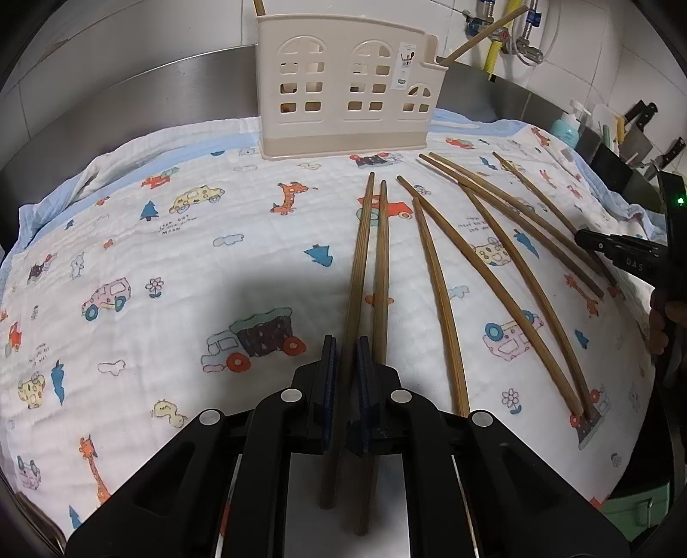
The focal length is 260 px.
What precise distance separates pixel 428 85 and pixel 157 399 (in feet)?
1.108

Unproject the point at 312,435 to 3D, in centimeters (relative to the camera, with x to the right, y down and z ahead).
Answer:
(-0.9, 4.3, 6.2)

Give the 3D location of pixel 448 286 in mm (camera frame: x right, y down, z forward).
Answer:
(64, 5, 159)

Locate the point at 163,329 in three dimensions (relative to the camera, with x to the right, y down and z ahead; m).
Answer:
(-0.102, 0.029, 0.120)

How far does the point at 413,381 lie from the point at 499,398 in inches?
2.07

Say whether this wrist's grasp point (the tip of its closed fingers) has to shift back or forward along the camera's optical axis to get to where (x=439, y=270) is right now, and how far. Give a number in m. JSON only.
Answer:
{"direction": "forward", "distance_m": 0.030}

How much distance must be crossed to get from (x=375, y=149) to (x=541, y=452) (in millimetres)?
297

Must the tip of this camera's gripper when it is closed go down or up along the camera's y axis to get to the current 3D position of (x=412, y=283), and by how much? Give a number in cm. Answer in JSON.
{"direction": "up", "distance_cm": 3.1}

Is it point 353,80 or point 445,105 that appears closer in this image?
point 353,80

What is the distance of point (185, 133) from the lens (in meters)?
0.231

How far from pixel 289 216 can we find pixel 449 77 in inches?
15.87

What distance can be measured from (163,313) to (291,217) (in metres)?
0.108

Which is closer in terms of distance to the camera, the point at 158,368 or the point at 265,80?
the point at 158,368

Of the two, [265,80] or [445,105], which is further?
[445,105]

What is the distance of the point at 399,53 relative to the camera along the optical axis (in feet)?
0.562

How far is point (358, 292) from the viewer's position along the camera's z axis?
147 mm

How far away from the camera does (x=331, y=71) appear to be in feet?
0.573

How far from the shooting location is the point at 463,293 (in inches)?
6.13

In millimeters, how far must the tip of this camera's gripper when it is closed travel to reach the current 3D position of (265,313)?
46

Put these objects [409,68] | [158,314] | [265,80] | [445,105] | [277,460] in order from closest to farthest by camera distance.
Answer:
[277,460]
[158,314]
[265,80]
[409,68]
[445,105]

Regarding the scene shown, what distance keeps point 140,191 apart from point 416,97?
29.4cm

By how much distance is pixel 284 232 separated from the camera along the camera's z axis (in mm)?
171

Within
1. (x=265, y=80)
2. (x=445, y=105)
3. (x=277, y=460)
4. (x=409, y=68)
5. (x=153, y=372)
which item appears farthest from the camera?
(x=445, y=105)

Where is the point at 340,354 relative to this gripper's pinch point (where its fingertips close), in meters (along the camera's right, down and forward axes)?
(-0.003, 0.003, -0.004)

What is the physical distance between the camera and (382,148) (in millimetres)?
259

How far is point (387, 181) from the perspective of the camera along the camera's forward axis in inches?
8.70

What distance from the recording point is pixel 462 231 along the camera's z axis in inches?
7.53
